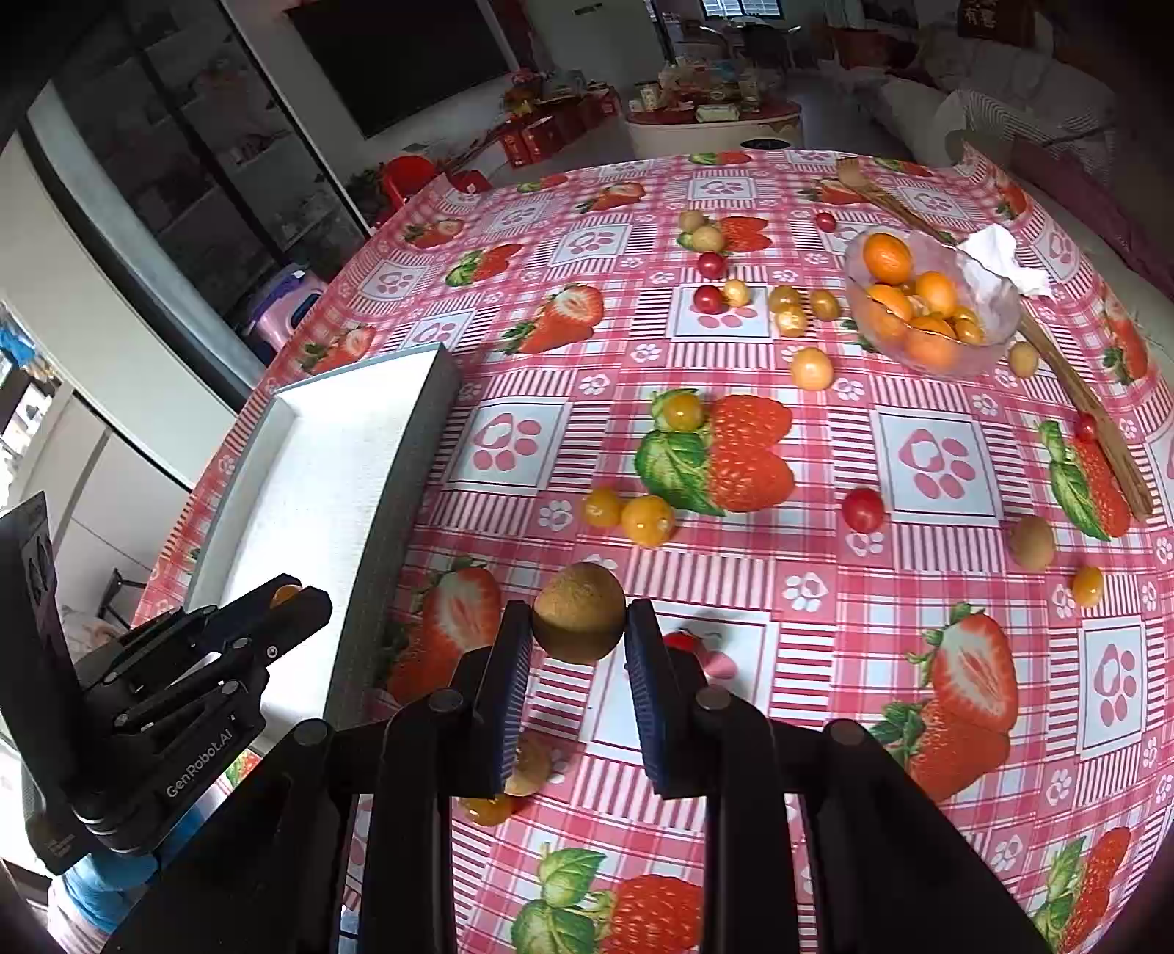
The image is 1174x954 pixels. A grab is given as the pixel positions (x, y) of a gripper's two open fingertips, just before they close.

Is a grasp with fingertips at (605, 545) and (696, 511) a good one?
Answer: Yes

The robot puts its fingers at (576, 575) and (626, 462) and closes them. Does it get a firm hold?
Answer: No

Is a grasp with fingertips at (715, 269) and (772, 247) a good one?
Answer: No

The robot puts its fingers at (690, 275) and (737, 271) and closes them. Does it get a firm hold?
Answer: Yes

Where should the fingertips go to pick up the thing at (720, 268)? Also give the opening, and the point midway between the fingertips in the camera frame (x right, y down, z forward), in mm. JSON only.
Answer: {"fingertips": [[690, 265], [735, 281]], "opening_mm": 44, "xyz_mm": [104, -173, 300]}

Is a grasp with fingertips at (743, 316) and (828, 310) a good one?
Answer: No

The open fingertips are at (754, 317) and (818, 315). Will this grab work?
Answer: No

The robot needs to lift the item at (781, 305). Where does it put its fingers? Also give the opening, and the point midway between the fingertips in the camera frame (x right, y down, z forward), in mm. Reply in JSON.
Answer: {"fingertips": [[767, 349], [803, 289]], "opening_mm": 75, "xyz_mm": [139, -121, 256]}

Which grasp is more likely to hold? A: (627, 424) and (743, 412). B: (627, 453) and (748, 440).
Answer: A

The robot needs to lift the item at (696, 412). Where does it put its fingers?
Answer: [[646, 426], [723, 413]]

